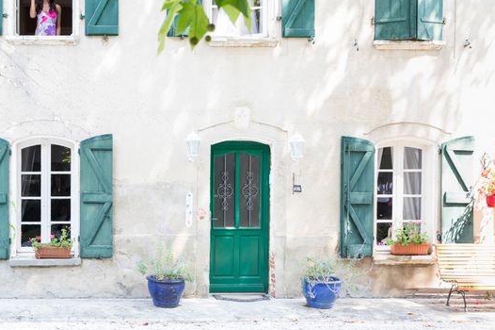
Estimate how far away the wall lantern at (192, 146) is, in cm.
901.6
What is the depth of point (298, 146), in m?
9.047
